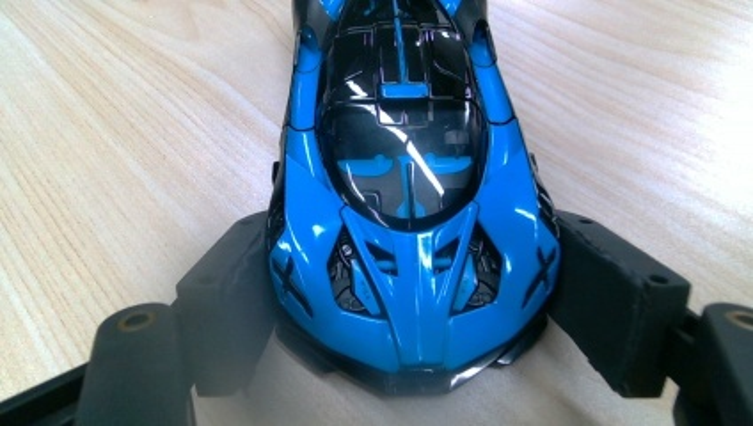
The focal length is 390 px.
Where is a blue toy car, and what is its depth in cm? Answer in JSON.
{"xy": [414, 247], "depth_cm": 7.5}
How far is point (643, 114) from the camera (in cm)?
13.5
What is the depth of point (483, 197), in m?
0.080
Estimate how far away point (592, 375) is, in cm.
9.3
